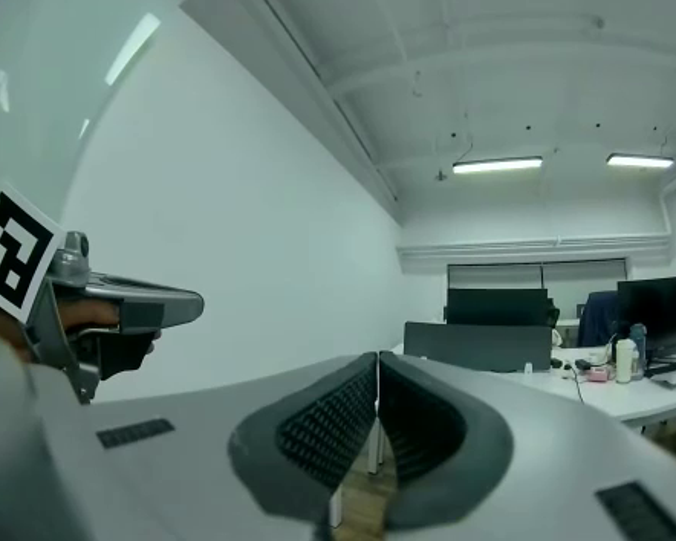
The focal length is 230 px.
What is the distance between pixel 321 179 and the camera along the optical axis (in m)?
2.02

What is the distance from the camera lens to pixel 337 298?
222.5 centimetres

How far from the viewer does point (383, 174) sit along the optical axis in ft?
12.40

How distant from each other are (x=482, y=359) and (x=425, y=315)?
10.138 feet

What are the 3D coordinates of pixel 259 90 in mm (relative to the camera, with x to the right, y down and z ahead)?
(-592, -1195, 1302)

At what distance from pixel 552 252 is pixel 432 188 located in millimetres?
2519

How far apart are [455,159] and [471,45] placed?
1.76m

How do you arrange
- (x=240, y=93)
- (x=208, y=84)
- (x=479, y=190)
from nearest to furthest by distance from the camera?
1. (x=208, y=84)
2. (x=240, y=93)
3. (x=479, y=190)

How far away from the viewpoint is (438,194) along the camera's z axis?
4.01 m

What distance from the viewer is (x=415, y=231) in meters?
4.18

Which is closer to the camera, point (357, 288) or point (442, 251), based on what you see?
point (357, 288)

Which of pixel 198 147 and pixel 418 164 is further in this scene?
pixel 418 164

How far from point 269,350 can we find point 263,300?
328 mm

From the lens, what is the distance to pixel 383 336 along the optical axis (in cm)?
324.3

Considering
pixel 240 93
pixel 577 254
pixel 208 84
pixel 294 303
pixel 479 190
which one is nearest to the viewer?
pixel 208 84

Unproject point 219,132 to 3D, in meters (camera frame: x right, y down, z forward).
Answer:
(-0.687, -0.735, 1.110)

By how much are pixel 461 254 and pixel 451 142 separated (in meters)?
1.92

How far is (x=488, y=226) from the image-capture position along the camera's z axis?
11.184 feet

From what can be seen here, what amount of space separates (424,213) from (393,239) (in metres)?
0.89

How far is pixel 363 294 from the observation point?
8.914 ft

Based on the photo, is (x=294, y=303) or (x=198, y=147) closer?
(x=198, y=147)

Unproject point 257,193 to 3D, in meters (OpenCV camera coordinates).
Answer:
(-0.516, -0.471, 1.398)

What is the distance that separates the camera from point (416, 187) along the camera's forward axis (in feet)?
13.63
